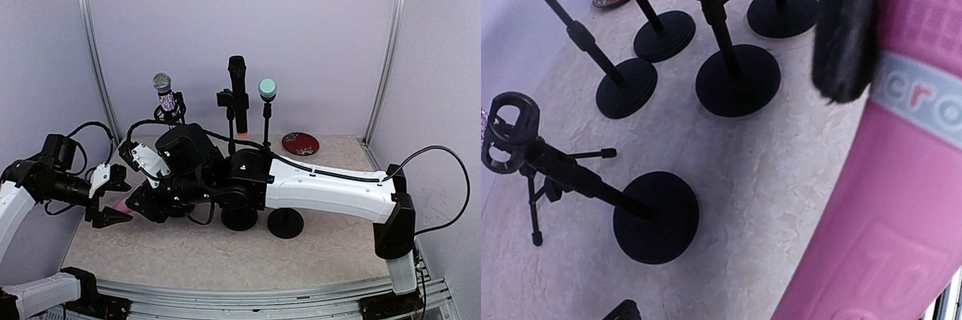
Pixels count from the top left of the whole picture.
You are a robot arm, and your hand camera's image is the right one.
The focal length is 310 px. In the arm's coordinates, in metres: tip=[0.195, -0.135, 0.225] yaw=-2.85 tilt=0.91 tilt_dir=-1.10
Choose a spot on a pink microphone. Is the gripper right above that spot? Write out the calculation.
Pink microphone: at (895, 215)
Spot straight below the gripper: (810, 302)
Offset right in the image ≈ 0.036 m
Offset up in the image ≈ 0.018 m
Image right, in the arm's axes = (cos(yaw), sin(yaw)) = (cos(-2.85), sin(-2.85)) = (-0.958, -0.287)
Image up, in the arm's axes = (-sin(yaw), cos(yaw)) = (0.287, -0.958)
Move = offset right * image right + offset up * image up = 0.036 * (-0.958, -0.287) + 0.018 * (0.287, -0.958) = (-0.029, -0.028) m
New position = tip + move = (0.195, -0.135) + (-0.029, -0.028) = (0.166, -0.163) m
Distance to move = sqrt((-0.029)^2 + (-0.028)^2) = 0.040 m
Lined up (within 0.02 m)? 0.040 >= 0.02, so no
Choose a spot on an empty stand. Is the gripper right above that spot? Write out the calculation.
Empty stand: at (576, 181)
Spot straight below the gripper: (810, 302)
Offset right in the image ≈ -0.161 m
Offset up in the image ≈ 0.089 m
Image right, in the arm's axes = (cos(yaw), sin(yaw)) = (cos(-2.85), sin(-2.85)) = (-0.958, -0.287)
Image up, in the arm's axes = (-sin(yaw), cos(yaw)) = (0.287, -0.958)
Move = offset right * image right + offset up * image up = -0.161 * (-0.958, -0.287) + 0.089 * (0.287, -0.958) = (0.180, -0.039) m
New position = tip + move = (0.195, -0.135) + (0.180, -0.039) = (0.375, -0.174) m
Distance to move = sqrt(0.180^2 + (-0.039)^2) = 0.184 m
Lined up (within 0.02 m)? 0.184 >= 0.02, so no
